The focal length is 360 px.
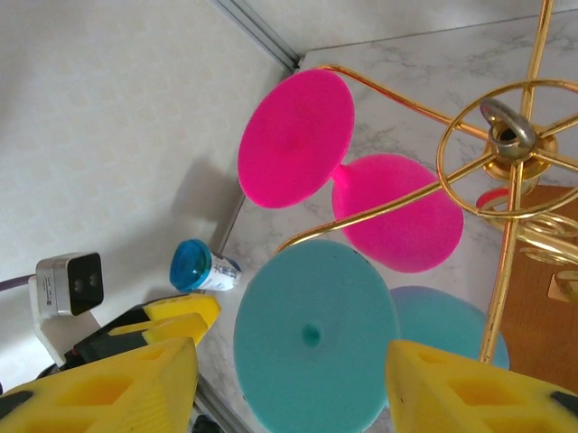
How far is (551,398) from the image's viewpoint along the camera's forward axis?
6.2cm

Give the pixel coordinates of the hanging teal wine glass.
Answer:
(312,346)

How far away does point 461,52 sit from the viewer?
529 millimetres

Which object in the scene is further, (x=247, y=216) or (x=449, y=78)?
(x=247, y=216)

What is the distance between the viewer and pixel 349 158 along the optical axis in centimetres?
60.6

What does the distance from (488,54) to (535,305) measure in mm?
353

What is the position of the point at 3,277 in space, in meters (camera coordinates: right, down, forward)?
(-0.457, 0.093, 0.563)

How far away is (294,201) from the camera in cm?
16.6

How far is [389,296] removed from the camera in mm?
124

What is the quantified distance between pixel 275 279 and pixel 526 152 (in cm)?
10.6

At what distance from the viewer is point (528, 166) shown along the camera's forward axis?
0.130 m

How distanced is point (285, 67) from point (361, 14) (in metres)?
0.274

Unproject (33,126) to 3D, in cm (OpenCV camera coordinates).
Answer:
(-39.5, -14.4, 54.6)

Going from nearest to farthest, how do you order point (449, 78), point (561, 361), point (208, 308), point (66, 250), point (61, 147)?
point (208, 308) → point (561, 361) → point (449, 78) → point (61, 147) → point (66, 250)

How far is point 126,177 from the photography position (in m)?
0.661

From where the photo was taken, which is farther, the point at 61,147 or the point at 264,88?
the point at 264,88

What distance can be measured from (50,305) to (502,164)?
0.278m

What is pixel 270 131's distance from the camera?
194mm
